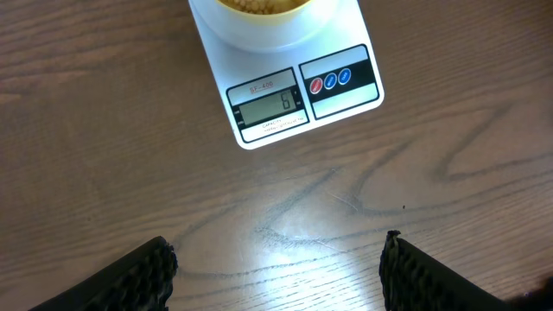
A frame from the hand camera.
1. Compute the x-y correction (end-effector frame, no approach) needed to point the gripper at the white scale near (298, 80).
Right by 19 millimeters, then up by 19 millimeters
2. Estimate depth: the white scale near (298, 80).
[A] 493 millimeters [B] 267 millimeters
[B]
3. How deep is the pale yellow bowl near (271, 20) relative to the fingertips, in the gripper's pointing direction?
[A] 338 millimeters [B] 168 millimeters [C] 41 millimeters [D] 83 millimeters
[B]
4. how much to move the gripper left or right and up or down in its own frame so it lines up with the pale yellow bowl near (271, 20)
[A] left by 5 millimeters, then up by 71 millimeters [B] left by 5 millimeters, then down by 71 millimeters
[A]
